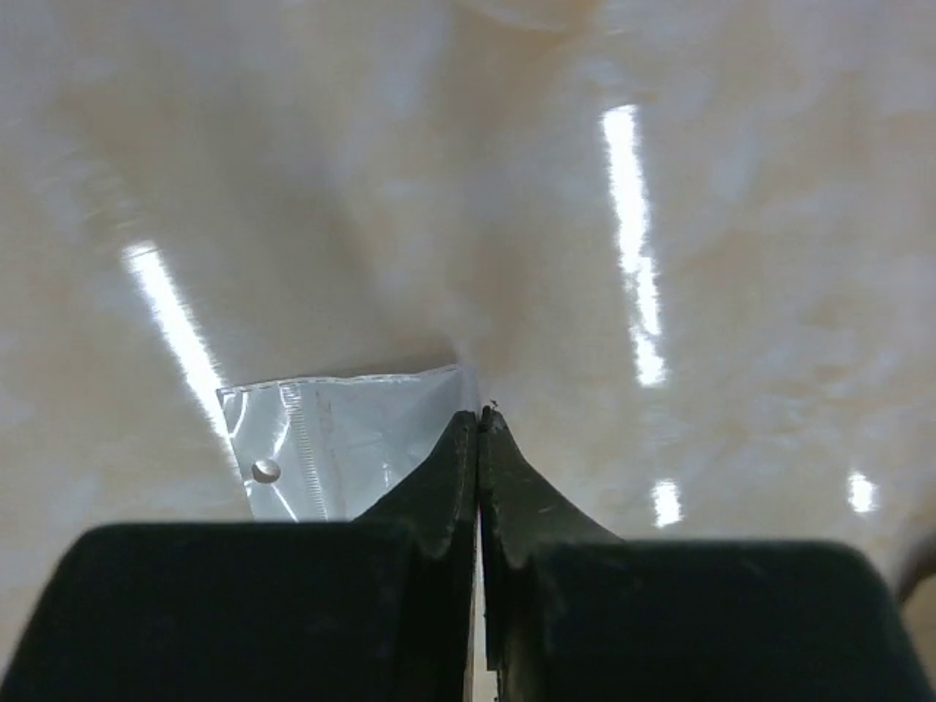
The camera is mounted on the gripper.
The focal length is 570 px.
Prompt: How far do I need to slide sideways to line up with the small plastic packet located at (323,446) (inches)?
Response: Left: 1.7 in.

